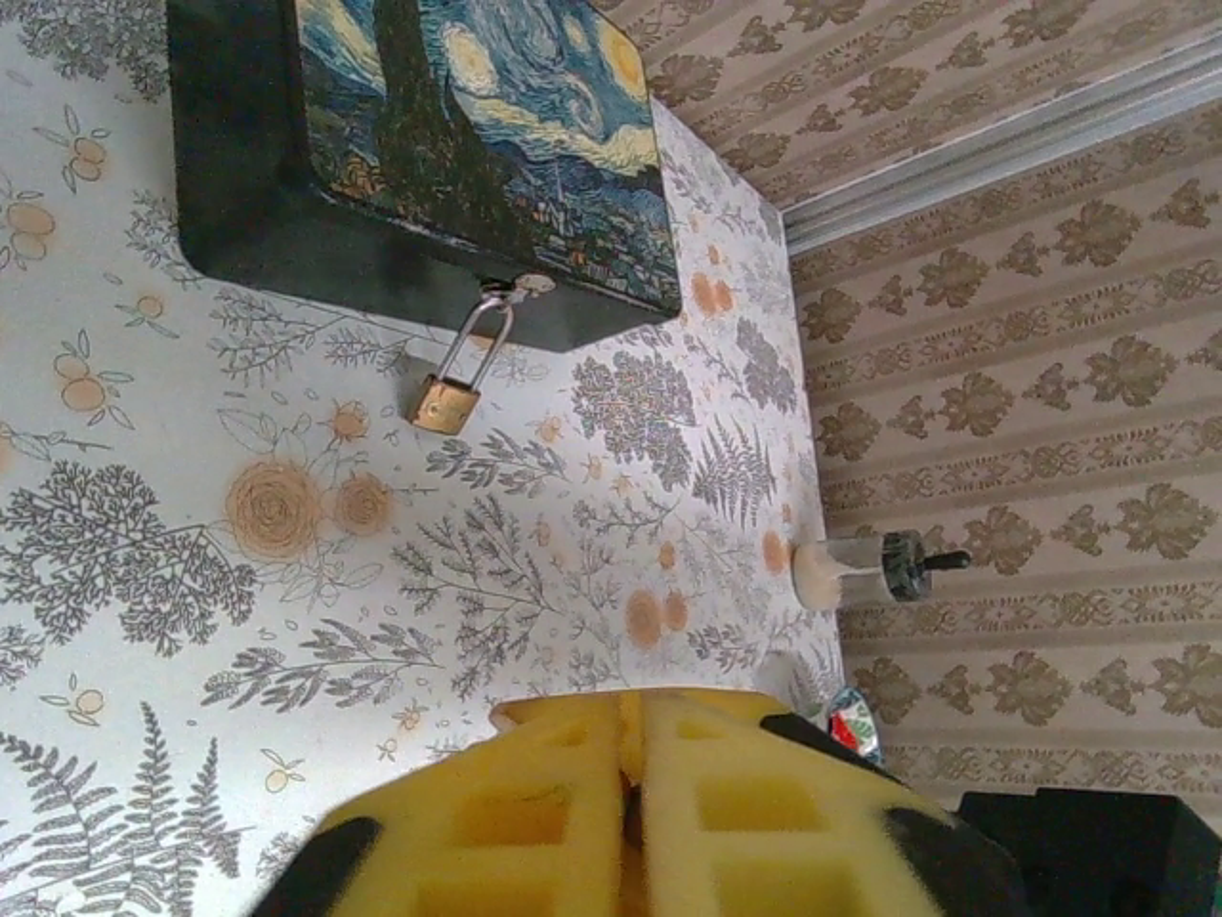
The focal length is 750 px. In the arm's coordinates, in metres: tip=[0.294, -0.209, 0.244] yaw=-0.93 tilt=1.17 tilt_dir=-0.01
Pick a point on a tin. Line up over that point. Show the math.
Tin: at (478, 115)
Spot straight below the gripper: (4, 747)
Offset right in the picture ≈ 0.081 m
Offset up in the picture ≈ 0.252 m
Picture right, in the arm's axes = (cos(yaw), sin(yaw)) = (cos(-0.93), sin(-0.93)) = (0.598, -0.802)
Picture up, in the arm's axes = (-sin(yaw), cos(yaw)) = (0.802, 0.598)
Move = offset right × picture right + offset up × picture up = 0.081 × (0.598, -0.802) + 0.252 × (0.802, 0.598) = (0.251, 0.086) m
Goal = tip + move = (0.294, -0.209) + (0.251, 0.086) = (0.545, -0.123) m
Distance to move = √(0.251² + 0.086²) = 0.265 m
Lined up to begin with (within 0.02 m)? 0.265 ≥ 0.02, so no
